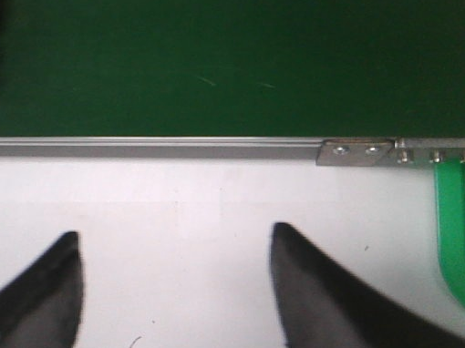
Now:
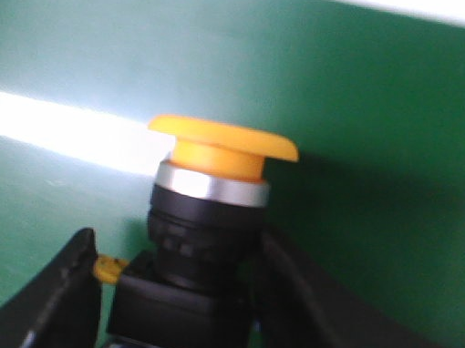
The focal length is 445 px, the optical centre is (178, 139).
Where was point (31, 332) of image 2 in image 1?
on the gripper
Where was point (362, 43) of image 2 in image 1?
out of view
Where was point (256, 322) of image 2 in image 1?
on the gripper
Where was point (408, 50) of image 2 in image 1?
out of view
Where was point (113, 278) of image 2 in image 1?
on the gripper
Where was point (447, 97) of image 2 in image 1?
out of view
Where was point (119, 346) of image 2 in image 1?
on the gripper
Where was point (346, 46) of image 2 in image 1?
out of view
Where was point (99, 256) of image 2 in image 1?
on the gripper
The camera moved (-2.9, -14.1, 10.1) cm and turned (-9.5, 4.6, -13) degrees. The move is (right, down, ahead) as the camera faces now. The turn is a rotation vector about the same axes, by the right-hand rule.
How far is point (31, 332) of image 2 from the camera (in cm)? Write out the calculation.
In image 1: it moves with the camera, so can't triangulate
Depth by eye ≈ 7.1 cm
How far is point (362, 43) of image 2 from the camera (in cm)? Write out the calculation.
In image 1: out of view, so can't triangulate
Depth by eye ≈ 14.5 cm
